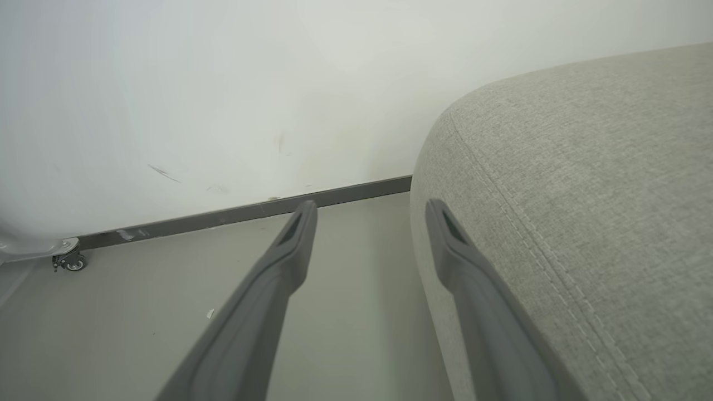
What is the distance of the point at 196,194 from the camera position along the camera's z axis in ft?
2.000

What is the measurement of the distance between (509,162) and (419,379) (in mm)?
348

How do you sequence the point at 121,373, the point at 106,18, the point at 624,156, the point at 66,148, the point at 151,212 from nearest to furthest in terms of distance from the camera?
1. the point at 624,156
2. the point at 106,18
3. the point at 121,373
4. the point at 66,148
5. the point at 151,212

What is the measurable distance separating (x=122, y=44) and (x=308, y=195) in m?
0.404

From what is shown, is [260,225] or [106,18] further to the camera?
[260,225]

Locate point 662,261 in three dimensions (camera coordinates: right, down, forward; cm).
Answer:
(11.9, 2.6, 10.3)

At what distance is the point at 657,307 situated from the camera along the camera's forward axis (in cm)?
9.7

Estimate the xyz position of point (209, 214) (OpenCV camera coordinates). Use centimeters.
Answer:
(-35.3, 4.5, 65.0)

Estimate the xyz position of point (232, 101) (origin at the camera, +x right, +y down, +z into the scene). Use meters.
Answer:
(-0.220, -0.165, 0.479)

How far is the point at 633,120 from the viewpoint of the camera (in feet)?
0.507

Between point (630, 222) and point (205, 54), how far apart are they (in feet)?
1.729

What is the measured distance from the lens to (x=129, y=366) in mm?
452

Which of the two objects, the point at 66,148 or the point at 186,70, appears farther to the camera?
the point at 66,148

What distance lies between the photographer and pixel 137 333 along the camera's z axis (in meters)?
0.495

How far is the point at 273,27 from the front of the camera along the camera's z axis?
16.15 inches

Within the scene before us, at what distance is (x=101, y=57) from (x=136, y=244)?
45.1 cm

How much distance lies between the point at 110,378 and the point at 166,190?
1.172 ft

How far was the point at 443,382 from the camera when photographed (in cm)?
36.9

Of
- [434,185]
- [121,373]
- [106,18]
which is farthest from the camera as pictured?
[121,373]

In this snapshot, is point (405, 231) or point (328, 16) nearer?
point (328, 16)

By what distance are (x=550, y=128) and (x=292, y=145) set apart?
0.456 m

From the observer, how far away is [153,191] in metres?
0.592

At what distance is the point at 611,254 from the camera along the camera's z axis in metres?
0.115
